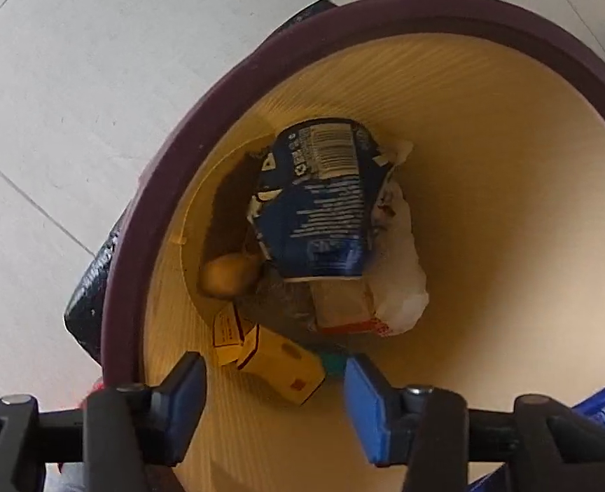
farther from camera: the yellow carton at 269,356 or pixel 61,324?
pixel 61,324
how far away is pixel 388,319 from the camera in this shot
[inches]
roughly 13.3 inches
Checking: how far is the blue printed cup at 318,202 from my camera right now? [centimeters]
roughly 31.7 centimeters
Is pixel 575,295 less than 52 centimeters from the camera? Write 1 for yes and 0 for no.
1
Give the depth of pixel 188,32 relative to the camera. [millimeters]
roughly 600 millimeters
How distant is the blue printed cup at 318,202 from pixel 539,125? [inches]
roughly 5.6 inches
